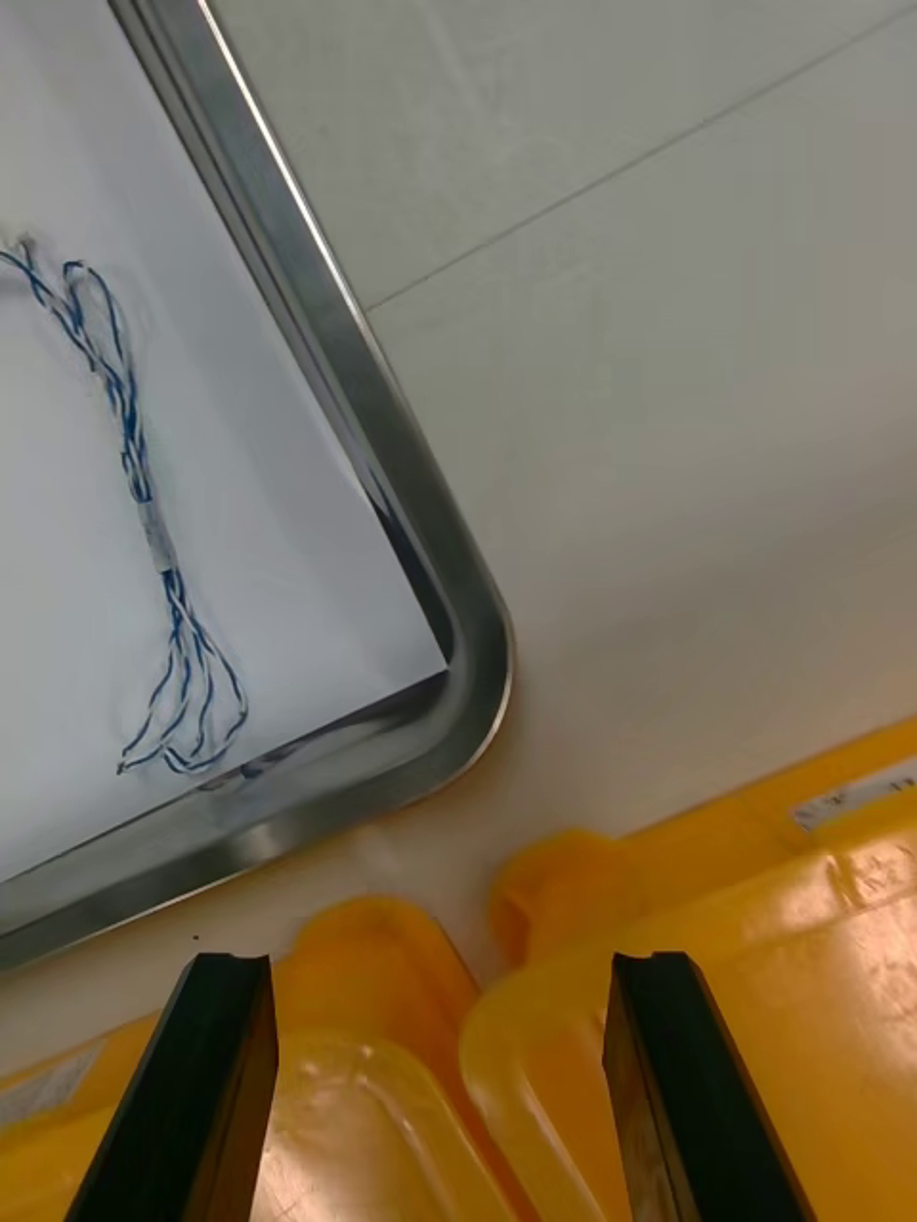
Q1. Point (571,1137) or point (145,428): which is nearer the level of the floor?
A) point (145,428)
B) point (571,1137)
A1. A) point (145,428)

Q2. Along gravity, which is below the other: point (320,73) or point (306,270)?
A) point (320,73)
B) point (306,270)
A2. A) point (320,73)

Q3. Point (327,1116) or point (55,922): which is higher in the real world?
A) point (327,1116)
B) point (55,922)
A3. A) point (327,1116)

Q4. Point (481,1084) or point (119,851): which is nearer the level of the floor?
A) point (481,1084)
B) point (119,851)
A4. B) point (119,851)

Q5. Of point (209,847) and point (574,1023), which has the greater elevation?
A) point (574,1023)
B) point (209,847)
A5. A) point (574,1023)

